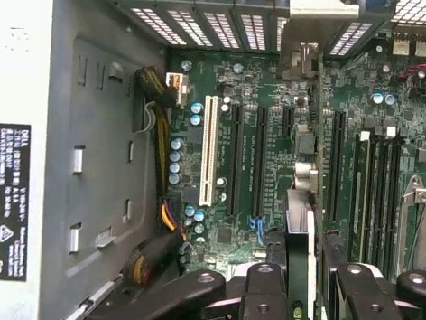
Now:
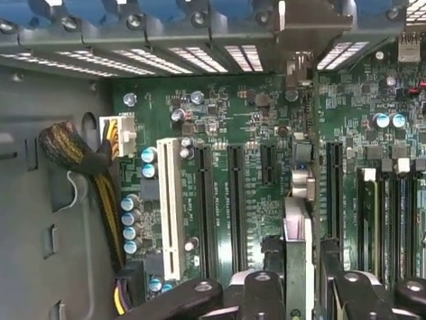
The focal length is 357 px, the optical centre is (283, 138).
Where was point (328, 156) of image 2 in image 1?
[333, 122]
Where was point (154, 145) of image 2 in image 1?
[202, 101]
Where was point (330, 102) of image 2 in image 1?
[339, 82]
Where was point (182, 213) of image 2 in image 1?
[217, 157]
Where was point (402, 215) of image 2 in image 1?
[387, 175]
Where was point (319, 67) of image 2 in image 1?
[332, 53]
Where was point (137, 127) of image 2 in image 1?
[189, 87]
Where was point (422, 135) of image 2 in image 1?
[407, 113]
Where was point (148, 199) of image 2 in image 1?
[191, 143]
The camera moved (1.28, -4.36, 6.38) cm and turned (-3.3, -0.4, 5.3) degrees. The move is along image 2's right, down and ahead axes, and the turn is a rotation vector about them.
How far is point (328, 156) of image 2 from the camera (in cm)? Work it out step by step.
Match in image 1: (333, 122)
Lens distortion: small
With the camera's turn undone = (333, 122) rotated by (3.3, 0.4, -5.3) degrees = (333, 97)
Disparity in y = 97 - 156 = -59 px
Pixels from centre = 97 - 138 = -41 px
Depth = (focal length * move down - pixels from centre * move ahead) / disparity = (357 * (-4.36) - (-41) * 6.38) / (-59) = (-1556.52 - (-261.58)) / (-59) = -1294.94 / (-59) = 21.9 cm
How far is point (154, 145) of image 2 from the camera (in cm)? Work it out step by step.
Match in image 1: (202, 101)
Lens distortion: small
With the camera's turn undone = (202, 101) rotated by (3.3, 0.4, -5.3) degrees = (200, 88)
Disparity in y = 88 - 145 = -57 px
Pixels from centre = 88 - 138 = -50 px
Depth = (focal length * move down - pixels from centre * move ahead) / disparity = (357 * (-4.36) - (-50) * 6.38) / (-57) = (-1556.52 - (-319)) / (-57) = -1237.52 / (-57) = 21.7 cm
